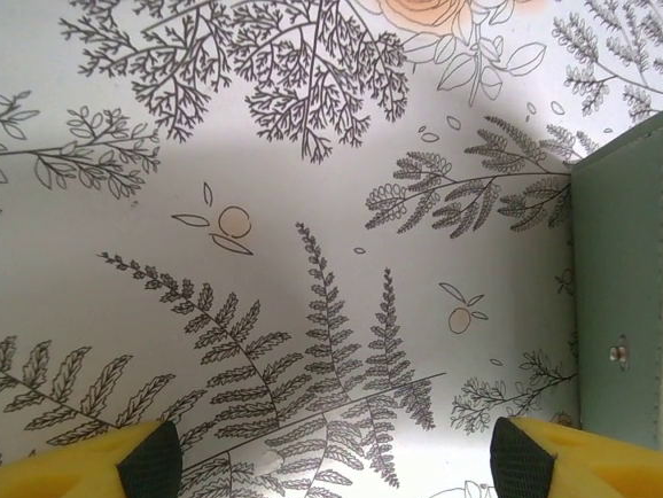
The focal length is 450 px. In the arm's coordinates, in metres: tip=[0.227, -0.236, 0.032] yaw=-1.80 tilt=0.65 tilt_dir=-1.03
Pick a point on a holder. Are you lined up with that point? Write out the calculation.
Holder: at (628, 288)
Where the gripper would land, going straight down: (297, 413)
Offset right in the picture ≈ 0.077 m
Offset up in the picture ≈ 0.030 m
Picture right, in the arm's axes = (cos(yaw), sin(yaw)) = (cos(-1.80), sin(-1.80)) = (-0.227, -0.974)
Picture up, in the arm's axes = (-sin(yaw), cos(yaw)) = (0.974, -0.227)
Move = offset right × picture right + offset up × picture up = 0.077 × (-0.227, -0.974) + 0.030 × (0.974, -0.227) = (0.012, -0.082) m
New position = tip + move = (0.227, -0.236) + (0.012, -0.082) = (0.239, -0.318) m
Distance to move = √(0.012² + (-0.082)²) = 0.083 m
Lined up (within 0.02 m)? 0.083 ≥ 0.02, so no
